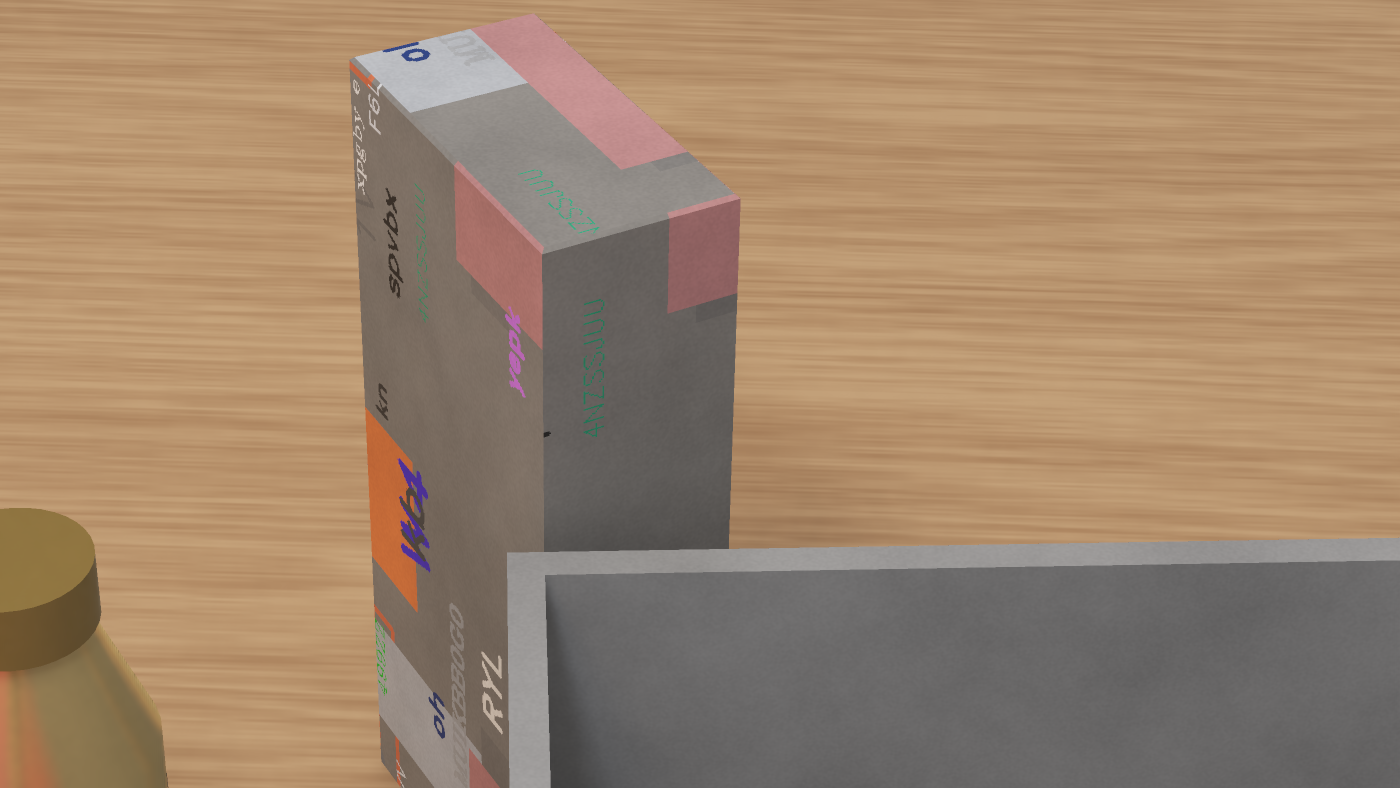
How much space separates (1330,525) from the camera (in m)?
0.800

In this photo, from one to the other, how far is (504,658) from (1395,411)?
31.1 centimetres

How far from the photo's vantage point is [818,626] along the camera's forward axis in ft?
1.940

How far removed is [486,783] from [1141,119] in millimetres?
393

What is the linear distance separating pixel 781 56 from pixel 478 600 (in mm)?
397

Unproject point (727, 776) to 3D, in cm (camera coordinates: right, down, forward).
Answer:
(0.5, 7.3, 61.1)

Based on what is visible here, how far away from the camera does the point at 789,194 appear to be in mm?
927

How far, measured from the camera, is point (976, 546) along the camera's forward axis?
59.1 cm

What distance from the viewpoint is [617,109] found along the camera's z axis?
1.970 feet

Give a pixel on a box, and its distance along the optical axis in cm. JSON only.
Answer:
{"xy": [524, 358], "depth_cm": 57.9}

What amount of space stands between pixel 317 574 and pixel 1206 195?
0.306 m

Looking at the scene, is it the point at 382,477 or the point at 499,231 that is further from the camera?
the point at 382,477

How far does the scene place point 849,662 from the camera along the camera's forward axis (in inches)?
23.49

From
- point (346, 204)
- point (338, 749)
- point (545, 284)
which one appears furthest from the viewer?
point (346, 204)

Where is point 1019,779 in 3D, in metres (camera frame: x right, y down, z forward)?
(0.062, 0.075, 0.616)

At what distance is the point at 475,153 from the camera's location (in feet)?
1.921

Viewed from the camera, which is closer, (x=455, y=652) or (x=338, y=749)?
(x=455, y=652)

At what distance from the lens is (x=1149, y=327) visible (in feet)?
2.864
